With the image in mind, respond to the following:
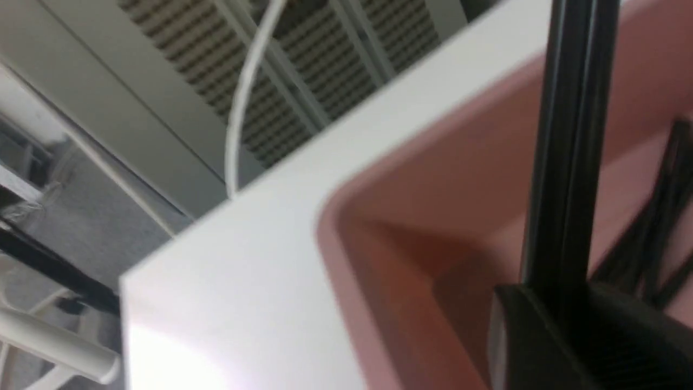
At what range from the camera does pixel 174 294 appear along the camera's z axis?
42.2 centimetres

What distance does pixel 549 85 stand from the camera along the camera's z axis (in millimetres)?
102

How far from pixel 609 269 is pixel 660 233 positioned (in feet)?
0.104

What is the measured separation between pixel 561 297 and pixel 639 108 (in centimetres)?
22.4

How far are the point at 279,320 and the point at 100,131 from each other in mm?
314

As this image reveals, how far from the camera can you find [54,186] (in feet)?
7.478

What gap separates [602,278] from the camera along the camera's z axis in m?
0.252

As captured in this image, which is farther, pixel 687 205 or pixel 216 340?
pixel 216 340

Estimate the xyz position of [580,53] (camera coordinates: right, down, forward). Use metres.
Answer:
(0.047, -0.029, 0.098)

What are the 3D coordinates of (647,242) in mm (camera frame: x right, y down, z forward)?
(156, 23, 254)

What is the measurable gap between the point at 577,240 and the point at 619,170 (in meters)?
0.211

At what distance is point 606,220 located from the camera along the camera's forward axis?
274mm

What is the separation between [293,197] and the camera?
422 millimetres

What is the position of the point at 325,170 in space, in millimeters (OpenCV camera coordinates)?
(-18, -24, 418)

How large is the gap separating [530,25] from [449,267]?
0.217 meters

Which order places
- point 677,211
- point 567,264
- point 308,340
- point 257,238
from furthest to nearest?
point 257,238
point 308,340
point 677,211
point 567,264

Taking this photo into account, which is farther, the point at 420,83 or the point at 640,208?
the point at 420,83

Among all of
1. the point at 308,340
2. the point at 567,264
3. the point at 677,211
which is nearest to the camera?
the point at 567,264

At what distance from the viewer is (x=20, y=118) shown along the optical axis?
7.477ft

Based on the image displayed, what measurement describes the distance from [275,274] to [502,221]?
0.572ft

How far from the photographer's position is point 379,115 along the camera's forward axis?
1.387 ft

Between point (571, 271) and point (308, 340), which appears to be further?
point (308, 340)

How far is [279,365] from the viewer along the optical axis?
1.068ft
